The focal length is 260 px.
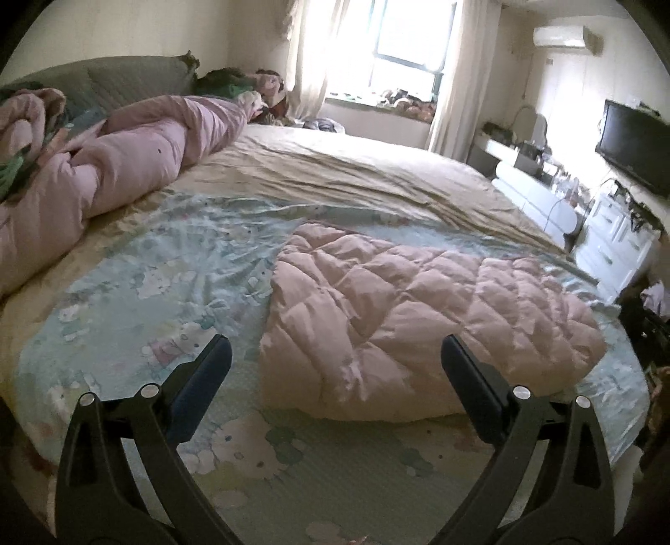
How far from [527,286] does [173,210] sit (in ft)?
2.440

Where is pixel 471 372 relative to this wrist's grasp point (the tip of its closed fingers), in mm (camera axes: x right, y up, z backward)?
(51, -4, 50)

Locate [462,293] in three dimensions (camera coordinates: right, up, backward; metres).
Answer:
(0.157, -0.032, -0.287)

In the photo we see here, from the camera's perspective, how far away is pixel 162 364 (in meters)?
0.249

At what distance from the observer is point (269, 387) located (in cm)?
19.1

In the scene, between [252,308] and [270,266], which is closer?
[252,308]

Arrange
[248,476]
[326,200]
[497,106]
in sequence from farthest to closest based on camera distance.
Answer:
[497,106], [326,200], [248,476]

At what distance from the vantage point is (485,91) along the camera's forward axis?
1.970 metres

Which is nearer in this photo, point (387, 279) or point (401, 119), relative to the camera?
point (387, 279)

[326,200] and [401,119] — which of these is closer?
[326,200]

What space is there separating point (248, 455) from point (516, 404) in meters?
0.242

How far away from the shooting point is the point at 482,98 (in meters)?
2.006

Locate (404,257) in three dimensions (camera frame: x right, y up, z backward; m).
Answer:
(0.099, 0.014, -0.354)

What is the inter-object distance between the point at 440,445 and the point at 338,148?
1.264 metres

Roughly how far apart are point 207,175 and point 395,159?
89.3 cm

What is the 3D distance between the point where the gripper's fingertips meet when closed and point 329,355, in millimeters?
86

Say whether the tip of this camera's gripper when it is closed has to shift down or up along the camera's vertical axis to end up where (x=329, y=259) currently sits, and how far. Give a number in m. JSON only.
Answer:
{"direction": "up", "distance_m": 0.045}

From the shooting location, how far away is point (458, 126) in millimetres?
2229

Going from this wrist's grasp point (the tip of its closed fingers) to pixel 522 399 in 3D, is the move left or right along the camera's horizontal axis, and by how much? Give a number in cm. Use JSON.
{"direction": "right", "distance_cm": 6.2}

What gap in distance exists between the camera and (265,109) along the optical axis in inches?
68.05

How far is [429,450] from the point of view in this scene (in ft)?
0.714

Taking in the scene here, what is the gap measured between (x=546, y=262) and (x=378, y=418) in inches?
30.36

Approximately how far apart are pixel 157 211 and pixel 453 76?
282.2cm

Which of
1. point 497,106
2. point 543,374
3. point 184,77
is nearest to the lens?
point 543,374

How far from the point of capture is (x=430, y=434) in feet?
0.767

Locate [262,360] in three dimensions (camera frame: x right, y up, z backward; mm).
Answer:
(-57, -75, -192)

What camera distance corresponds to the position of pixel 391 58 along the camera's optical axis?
7.819ft
